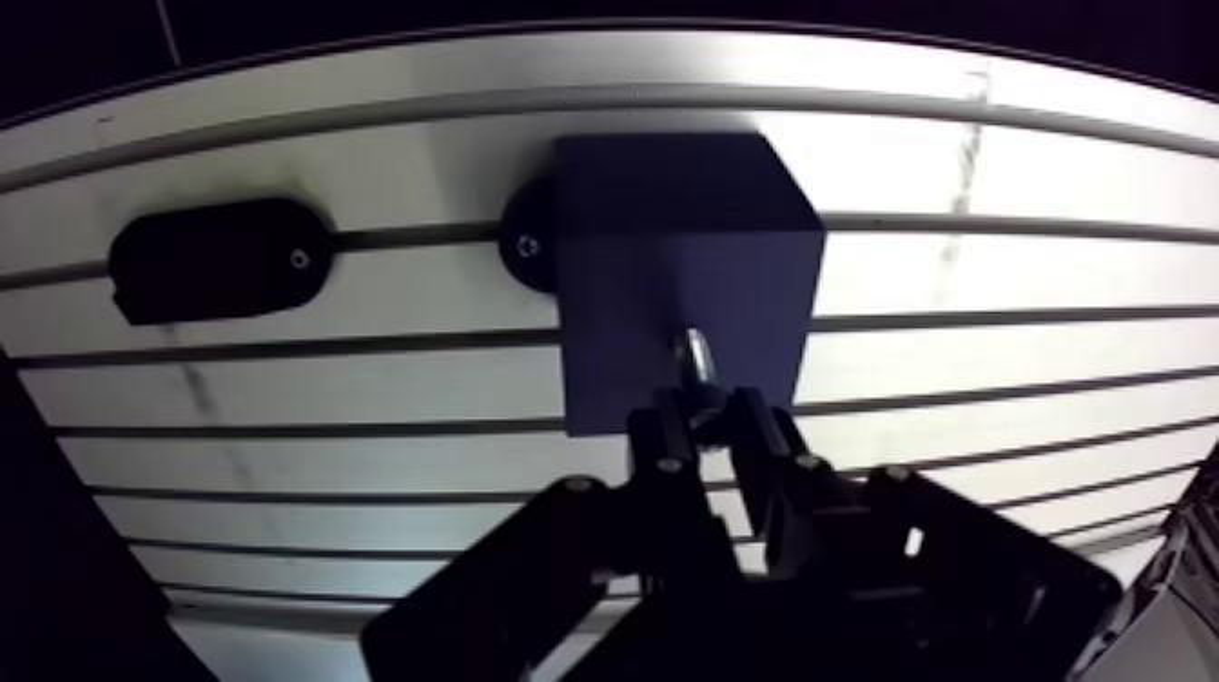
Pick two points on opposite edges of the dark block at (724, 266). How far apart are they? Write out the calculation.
Real span ≈ 7.6 cm
Edge pixels: (554, 290), (823, 253)
Span in pixels = √((823 − 554)² + (290 − 253)²) = 272 px
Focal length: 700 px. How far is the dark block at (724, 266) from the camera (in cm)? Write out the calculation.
Distance from the camera = focal length × real span ÷ span in pixels = 700 × 7.6 ÷ 272 = 19.6 cm
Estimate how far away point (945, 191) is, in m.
0.250
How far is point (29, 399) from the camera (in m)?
0.301
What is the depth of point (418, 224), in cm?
25.3
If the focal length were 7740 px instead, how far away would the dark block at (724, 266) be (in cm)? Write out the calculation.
Distance from the camera = focal length × real span ÷ span in pixels = 7740 × 7.6 ÷ 272 = 216.3 cm
